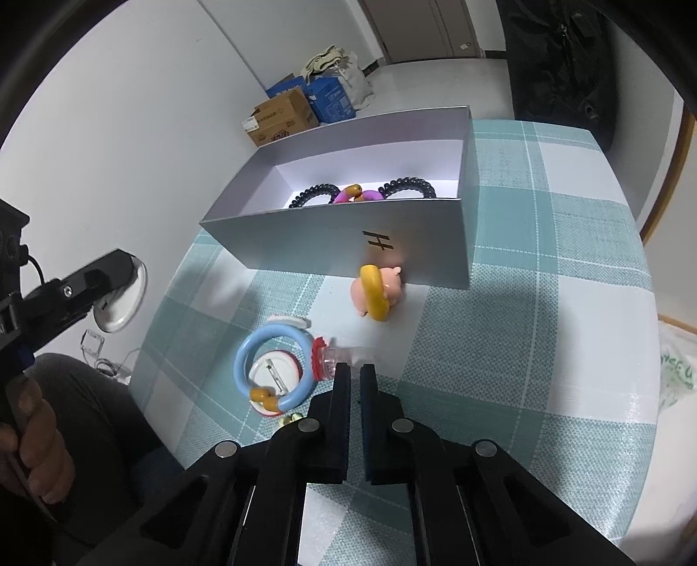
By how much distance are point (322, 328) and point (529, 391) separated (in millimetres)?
120

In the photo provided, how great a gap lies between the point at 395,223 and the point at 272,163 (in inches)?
6.81

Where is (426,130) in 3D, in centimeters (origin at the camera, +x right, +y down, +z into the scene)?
(4.7, -11.4, 14.8)

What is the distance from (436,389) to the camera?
11.9 centimetres

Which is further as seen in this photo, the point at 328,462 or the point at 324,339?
the point at 324,339

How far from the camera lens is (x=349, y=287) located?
0.168m

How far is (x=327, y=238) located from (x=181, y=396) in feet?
0.579

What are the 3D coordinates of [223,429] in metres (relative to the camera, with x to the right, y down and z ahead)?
(-0.089, 0.086, 0.151)

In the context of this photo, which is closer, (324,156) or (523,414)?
(523,414)

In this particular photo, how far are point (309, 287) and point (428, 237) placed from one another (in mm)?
96

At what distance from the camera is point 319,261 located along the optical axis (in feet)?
0.534

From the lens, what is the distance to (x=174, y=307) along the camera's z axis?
243 millimetres

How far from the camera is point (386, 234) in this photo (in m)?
0.119

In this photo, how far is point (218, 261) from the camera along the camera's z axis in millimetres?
245

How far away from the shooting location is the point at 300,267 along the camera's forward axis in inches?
7.16

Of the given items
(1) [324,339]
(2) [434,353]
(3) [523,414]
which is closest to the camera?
(3) [523,414]

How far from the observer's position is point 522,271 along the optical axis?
0.127m

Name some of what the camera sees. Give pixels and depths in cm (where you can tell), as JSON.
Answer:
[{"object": "table", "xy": [545, 348], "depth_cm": 10.5}, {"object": "clear clip", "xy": [338, 356]}]
